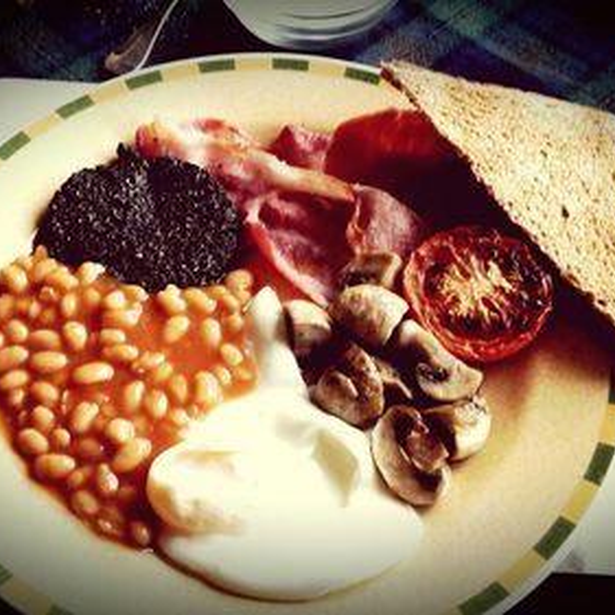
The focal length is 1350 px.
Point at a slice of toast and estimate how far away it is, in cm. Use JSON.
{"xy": [559, 191], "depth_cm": 48.3}
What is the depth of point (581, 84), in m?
0.557
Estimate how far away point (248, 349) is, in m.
0.446
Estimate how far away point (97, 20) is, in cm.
54.8
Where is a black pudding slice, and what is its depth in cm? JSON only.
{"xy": [143, 222], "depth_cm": 46.6}
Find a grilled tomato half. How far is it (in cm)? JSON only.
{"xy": [478, 292], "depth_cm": 44.7}
